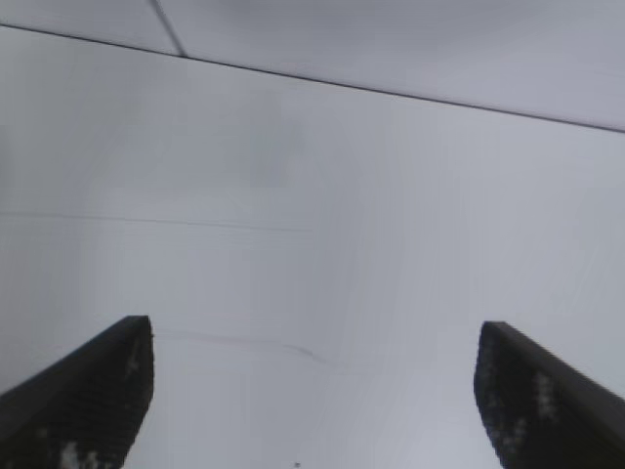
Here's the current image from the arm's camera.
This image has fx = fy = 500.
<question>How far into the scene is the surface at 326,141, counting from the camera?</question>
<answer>32.5 cm</answer>
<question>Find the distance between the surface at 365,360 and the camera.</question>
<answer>31.0 cm</answer>
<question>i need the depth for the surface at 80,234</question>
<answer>31.9 cm</answer>
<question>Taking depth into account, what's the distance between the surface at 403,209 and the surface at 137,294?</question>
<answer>17.6 cm</answer>
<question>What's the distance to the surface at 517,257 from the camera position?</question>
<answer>31.7 cm</answer>
